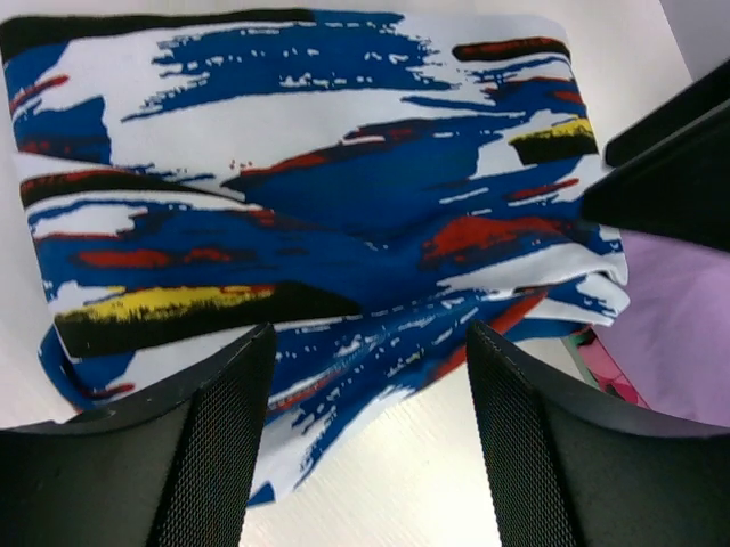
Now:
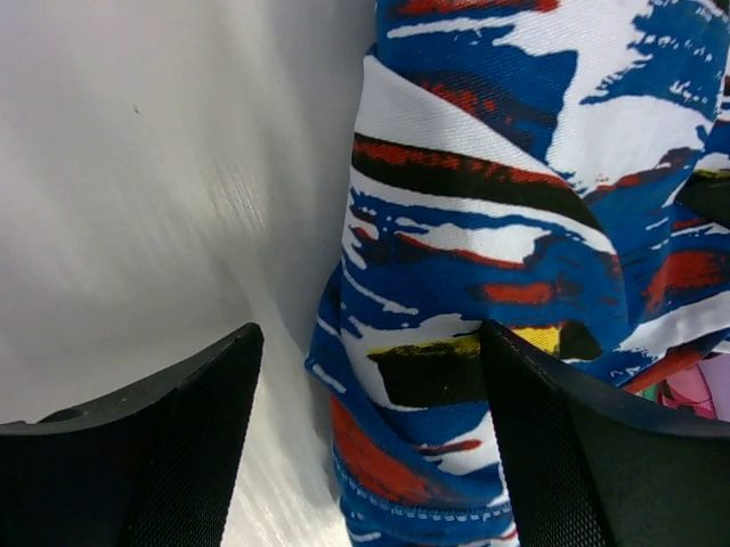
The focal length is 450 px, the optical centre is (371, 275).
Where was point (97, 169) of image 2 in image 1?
out of view
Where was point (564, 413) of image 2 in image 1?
on the gripper
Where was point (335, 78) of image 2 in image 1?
hidden
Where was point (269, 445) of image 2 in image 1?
hidden
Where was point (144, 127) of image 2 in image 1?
out of view
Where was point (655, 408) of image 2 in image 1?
on the gripper
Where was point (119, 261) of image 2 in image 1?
out of view
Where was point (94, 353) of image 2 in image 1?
out of view
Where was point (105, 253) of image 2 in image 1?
out of view
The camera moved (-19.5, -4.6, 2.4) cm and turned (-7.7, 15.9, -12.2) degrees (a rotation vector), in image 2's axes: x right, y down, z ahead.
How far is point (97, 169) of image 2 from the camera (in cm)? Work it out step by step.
Match in image 1: out of view, so can't triangulate
Depth by eye ≈ 11.9 cm
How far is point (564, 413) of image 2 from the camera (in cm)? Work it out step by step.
Match in image 1: it moves with the camera, so can't triangulate
Depth by eye ≈ 8.3 cm
